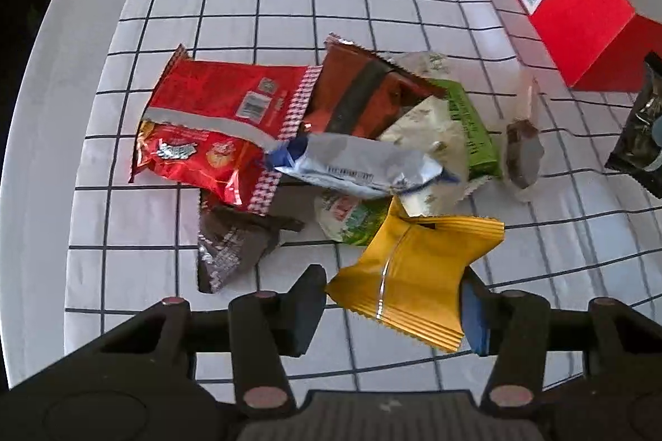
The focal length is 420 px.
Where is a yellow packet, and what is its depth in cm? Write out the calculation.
Pixel: (404, 279)
Edge pixels: (389, 326), (434, 216)
Apparent size = sqrt((434 - 389)**2 + (326 - 216)**2) = 119 px
Real size ~ 4.3 cm
Depth = focal length * real size / apparent size = 420 * 4.3 / 119 = 15.2 cm
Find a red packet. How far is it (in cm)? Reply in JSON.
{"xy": [212, 118], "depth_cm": 22.0}
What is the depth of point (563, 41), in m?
0.362
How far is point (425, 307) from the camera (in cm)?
13.5
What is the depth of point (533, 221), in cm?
28.8
